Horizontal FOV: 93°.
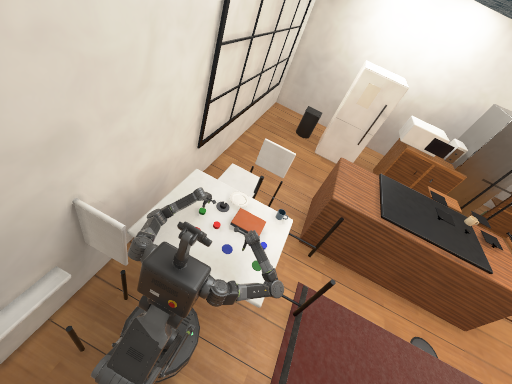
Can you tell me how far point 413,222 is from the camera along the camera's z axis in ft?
8.230

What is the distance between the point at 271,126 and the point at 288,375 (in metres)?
4.056

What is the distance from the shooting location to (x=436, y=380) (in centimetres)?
230.2

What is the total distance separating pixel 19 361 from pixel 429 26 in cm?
649.7

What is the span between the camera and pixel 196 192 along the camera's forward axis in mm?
1566

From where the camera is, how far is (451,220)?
2.762 metres

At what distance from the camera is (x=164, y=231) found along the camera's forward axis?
1.662 metres

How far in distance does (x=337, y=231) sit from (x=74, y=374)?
8.076 feet

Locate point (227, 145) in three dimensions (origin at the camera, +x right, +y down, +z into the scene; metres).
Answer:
(-0.449, -0.732, 3.820)

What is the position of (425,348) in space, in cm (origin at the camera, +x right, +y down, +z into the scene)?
(175.8, 162.3, 251.6)

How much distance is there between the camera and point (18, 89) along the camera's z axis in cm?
89.6

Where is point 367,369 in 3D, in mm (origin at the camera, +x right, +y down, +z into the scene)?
(999, 1591, 2175)

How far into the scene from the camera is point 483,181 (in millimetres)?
3851

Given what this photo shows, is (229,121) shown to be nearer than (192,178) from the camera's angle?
No

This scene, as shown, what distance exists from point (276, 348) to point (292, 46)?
4.708m

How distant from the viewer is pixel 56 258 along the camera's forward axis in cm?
151.6

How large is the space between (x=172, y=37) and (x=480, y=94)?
5.505 metres

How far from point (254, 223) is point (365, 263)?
164.4 centimetres

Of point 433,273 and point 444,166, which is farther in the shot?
point 444,166

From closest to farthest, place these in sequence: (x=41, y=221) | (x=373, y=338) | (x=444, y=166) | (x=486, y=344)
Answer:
(x=41, y=221), (x=373, y=338), (x=486, y=344), (x=444, y=166)

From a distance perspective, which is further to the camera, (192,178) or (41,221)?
(192,178)

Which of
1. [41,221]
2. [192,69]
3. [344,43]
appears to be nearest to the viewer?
[41,221]

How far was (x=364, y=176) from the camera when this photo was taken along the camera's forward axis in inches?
115.95
